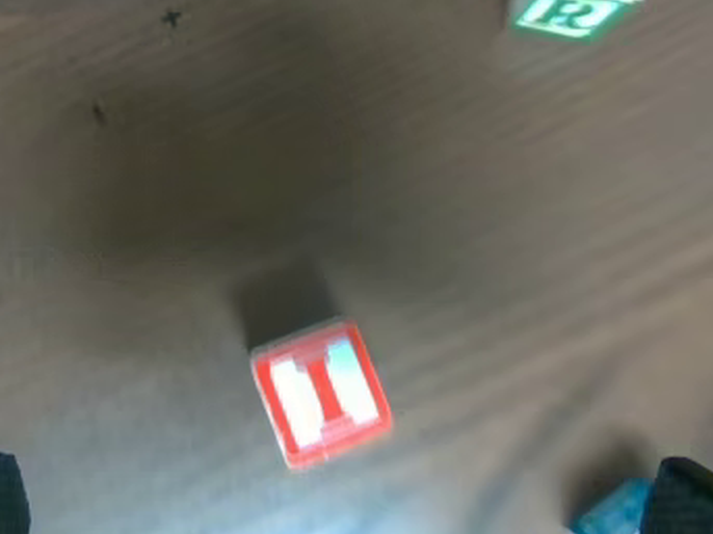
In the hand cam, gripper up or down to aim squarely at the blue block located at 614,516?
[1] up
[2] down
[2]
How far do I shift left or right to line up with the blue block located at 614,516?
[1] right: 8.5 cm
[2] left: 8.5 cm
[1]
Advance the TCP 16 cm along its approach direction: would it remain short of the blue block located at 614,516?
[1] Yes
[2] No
[2]
